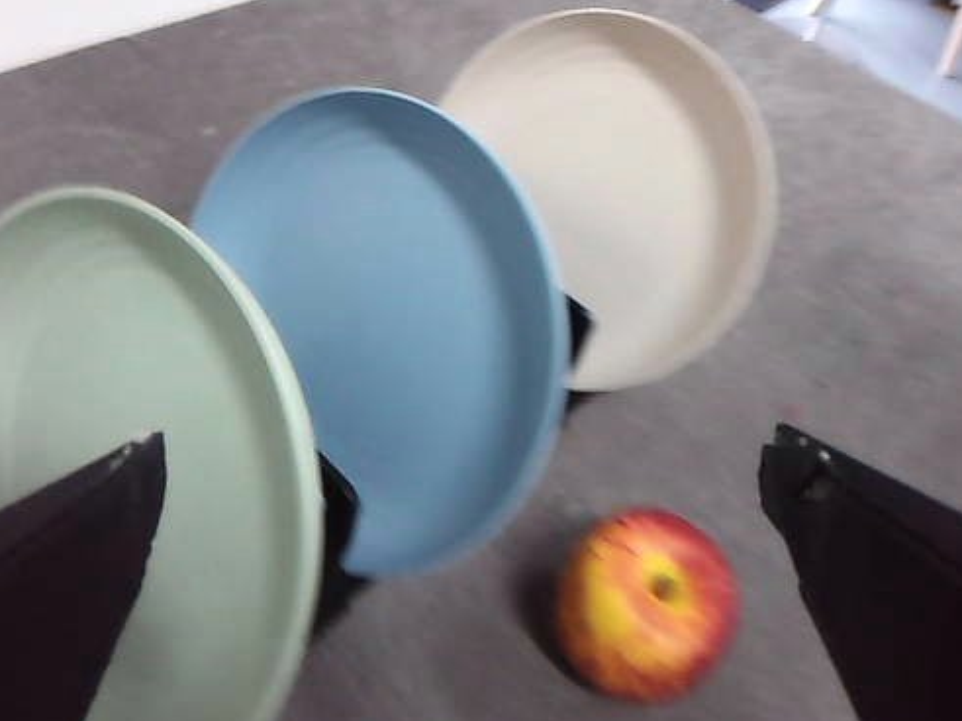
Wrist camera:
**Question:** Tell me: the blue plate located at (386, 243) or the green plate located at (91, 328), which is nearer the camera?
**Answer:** the green plate

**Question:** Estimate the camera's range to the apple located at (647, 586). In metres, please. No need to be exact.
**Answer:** 0.36 m

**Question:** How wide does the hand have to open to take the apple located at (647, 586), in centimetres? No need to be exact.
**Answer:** 8 cm

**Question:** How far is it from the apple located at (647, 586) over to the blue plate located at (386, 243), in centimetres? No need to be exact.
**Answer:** 18 cm

